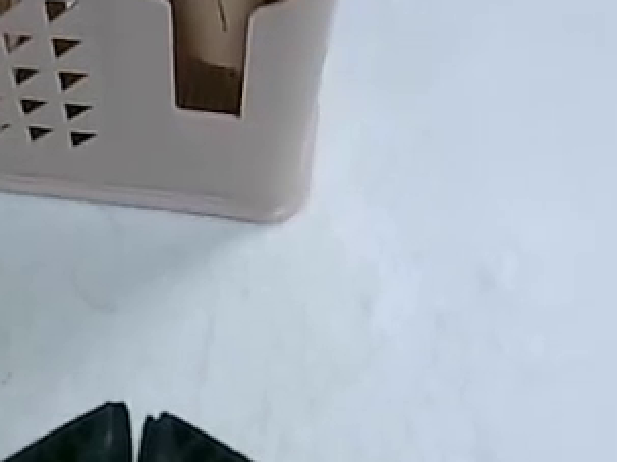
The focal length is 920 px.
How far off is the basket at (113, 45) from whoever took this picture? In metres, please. Depth: 0.275 metres.
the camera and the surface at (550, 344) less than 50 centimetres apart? Yes
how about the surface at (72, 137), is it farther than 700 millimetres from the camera No
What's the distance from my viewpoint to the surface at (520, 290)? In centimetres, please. It's 34.1 centimetres away.
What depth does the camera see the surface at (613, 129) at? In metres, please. I'd estimate 0.384 metres.
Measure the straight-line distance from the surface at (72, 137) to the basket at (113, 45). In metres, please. 0.055 metres
